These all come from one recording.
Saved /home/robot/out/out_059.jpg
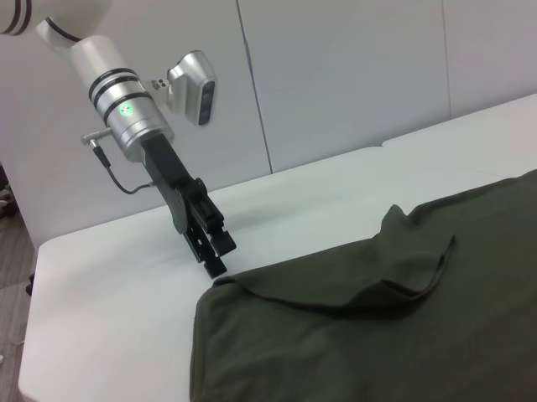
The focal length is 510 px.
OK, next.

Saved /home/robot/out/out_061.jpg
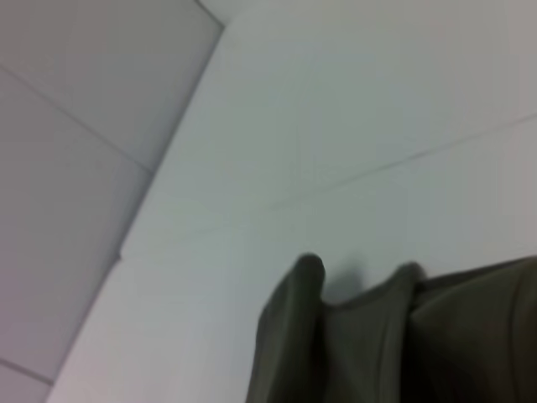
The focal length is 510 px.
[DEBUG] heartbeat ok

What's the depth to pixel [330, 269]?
~16in
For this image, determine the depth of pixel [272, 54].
~32in
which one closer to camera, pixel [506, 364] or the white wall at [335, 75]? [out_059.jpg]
pixel [506, 364]
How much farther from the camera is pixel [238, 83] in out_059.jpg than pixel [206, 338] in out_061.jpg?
13in
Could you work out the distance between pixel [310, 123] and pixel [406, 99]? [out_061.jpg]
~6in
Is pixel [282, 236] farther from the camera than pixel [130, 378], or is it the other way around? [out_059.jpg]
pixel [282, 236]
